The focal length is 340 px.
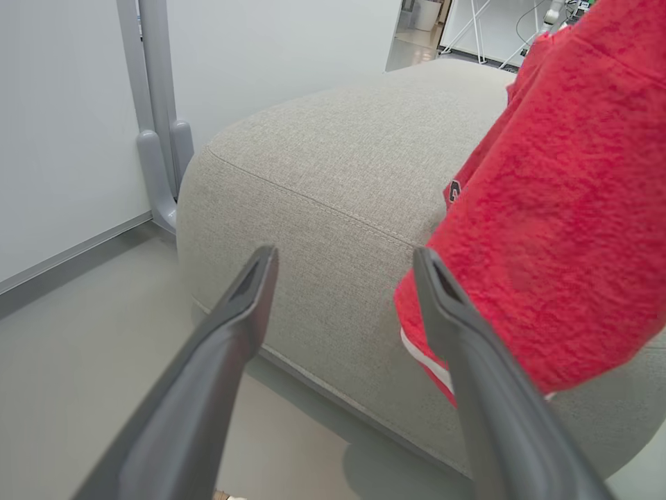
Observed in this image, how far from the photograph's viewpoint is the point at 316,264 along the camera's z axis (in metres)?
0.332

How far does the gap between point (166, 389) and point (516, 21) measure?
3622 mm

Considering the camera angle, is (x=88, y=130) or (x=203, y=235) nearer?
(x=203, y=235)

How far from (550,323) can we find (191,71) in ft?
2.261

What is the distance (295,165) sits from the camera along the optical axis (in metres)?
0.359

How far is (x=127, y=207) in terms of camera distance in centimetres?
62.6

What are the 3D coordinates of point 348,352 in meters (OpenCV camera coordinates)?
(0.017, 0.108, 0.353)

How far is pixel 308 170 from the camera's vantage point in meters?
0.354

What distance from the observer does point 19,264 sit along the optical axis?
1.649 ft

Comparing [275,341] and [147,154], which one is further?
[147,154]

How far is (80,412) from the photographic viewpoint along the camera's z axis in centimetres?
43.8

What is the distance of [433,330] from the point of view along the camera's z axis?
9.2cm

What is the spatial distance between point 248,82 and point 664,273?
0.784 meters

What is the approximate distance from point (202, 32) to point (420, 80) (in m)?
0.404

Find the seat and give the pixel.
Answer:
(321,174)

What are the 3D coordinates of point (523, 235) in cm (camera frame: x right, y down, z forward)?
(10.1, -0.8, 17.7)

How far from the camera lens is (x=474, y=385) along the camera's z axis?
0.229 feet

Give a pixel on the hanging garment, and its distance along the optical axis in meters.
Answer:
(585, 209), 0.163 meters

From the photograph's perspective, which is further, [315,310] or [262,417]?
[262,417]
